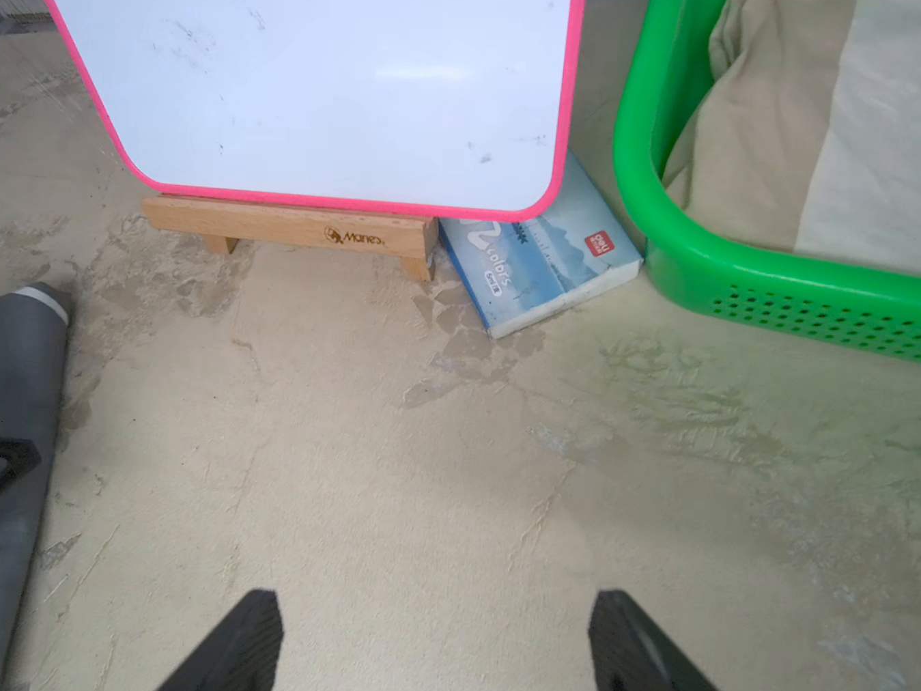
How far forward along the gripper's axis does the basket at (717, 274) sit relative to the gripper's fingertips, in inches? about 4.6 inches
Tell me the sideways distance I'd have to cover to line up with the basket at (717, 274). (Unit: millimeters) right: 111 millimeters
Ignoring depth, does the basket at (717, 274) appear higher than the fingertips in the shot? yes
